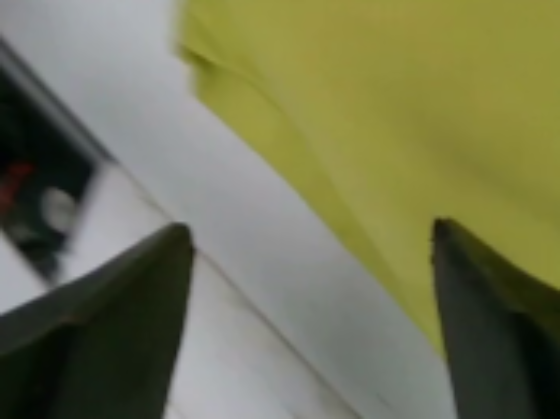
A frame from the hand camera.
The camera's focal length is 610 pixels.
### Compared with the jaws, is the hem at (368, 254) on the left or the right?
right

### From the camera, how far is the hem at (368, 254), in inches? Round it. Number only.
12

